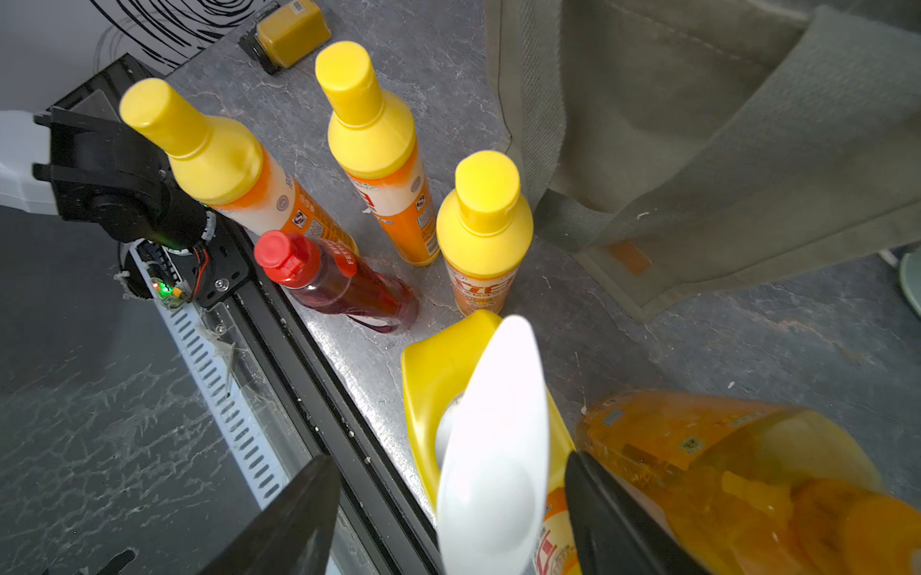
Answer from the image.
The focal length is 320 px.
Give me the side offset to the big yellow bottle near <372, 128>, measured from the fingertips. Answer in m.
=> Left by 0.045 metres
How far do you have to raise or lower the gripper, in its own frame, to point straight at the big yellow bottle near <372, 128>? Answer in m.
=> Up by 0.081 metres
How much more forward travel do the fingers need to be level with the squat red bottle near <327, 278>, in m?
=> 0.120 metres
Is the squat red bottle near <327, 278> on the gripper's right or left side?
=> Left
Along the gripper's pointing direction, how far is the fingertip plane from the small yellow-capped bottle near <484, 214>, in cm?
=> 7.3 centimetres
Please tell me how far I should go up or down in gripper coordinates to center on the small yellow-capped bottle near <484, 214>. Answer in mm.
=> Up by 52 millimetres
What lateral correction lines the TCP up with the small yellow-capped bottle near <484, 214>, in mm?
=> Right by 13 millimetres
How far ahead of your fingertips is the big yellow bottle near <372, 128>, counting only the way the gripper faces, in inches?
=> 5.3 inches
